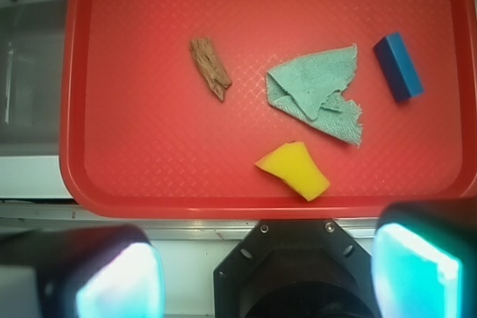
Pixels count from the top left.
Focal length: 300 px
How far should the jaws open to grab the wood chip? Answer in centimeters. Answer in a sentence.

My estimate is 2.2 cm.

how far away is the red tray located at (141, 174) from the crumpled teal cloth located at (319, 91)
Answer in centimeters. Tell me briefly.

18.8 cm

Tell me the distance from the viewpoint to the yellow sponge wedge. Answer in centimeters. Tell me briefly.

Depth: 26.7 cm.

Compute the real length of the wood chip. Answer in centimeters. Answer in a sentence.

My estimate is 6.3 cm.

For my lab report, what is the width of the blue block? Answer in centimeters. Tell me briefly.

About 2.7 cm, judging by the image.

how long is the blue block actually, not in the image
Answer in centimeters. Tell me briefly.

Probably 6.1 cm.

